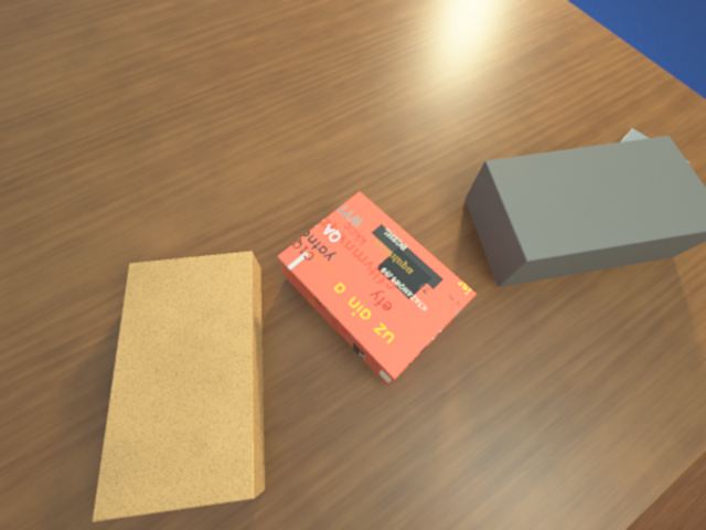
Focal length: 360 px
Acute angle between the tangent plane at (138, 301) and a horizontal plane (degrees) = 0
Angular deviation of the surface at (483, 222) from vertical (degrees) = 0
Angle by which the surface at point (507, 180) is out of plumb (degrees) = 90
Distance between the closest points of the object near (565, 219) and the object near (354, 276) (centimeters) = 5.0
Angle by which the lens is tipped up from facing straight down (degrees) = 24
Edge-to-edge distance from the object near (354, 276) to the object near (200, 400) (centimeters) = 2.6
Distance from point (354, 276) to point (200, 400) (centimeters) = 16.2
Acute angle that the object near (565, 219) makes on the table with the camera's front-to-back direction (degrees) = 77
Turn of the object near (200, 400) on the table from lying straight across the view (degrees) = 83
